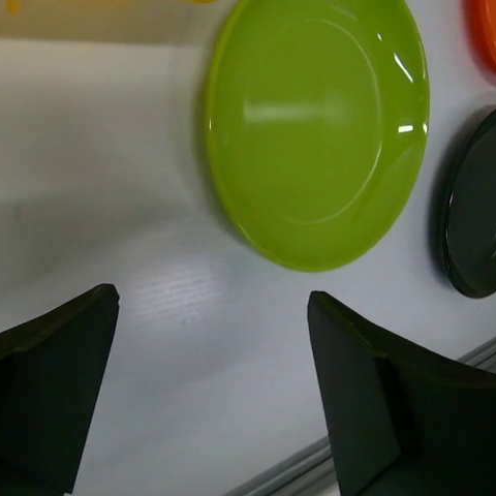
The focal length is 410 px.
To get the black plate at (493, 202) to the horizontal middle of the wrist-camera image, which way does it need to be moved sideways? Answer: left
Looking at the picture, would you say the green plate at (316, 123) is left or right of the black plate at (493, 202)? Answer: left
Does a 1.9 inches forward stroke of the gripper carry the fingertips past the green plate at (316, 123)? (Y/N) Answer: N
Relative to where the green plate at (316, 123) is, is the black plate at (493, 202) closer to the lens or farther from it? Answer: farther
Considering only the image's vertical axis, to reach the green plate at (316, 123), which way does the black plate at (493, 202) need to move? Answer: up
